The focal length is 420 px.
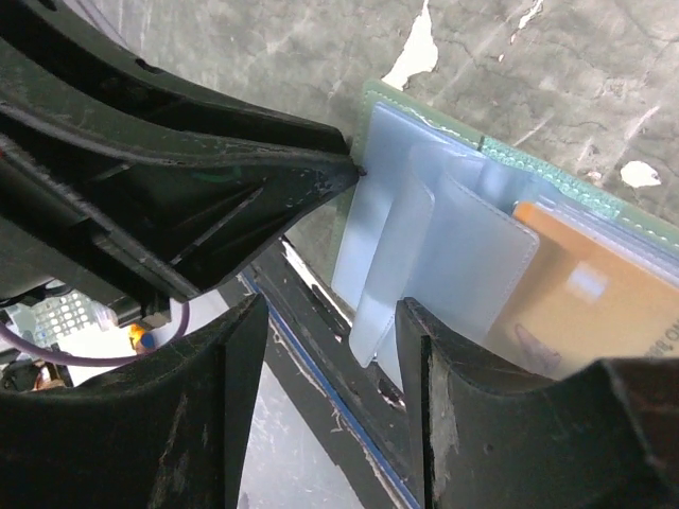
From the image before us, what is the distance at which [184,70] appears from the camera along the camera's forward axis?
0.295 m

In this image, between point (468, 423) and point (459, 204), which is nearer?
point (468, 423)

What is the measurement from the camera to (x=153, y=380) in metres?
0.074

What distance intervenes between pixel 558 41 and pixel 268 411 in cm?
33.0

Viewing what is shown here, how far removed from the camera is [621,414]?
0.032 m

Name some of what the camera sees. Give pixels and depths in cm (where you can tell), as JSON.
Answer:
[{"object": "loose clear leaf", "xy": [387, 270]}, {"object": "black rail", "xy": [329, 414], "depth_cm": 25.9}, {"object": "orange card", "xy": [605, 308], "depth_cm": 11.2}]

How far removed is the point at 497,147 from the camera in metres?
0.131

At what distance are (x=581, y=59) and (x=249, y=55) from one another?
6.82 inches

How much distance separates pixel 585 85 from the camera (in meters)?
0.107

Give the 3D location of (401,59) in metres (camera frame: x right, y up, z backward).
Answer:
(0.019, 0.069, -0.149)

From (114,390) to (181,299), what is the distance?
0.096 metres

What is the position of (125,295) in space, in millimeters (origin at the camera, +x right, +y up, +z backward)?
(-77, -15, -144)

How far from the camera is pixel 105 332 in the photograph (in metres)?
0.788

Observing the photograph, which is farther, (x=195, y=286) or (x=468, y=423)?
(x=195, y=286)

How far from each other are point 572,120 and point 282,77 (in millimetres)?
143

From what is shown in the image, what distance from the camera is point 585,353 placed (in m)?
0.119

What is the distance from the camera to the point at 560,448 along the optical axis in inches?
1.59

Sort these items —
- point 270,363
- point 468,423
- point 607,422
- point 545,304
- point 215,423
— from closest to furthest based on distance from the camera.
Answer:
point 607,422, point 468,423, point 215,423, point 545,304, point 270,363
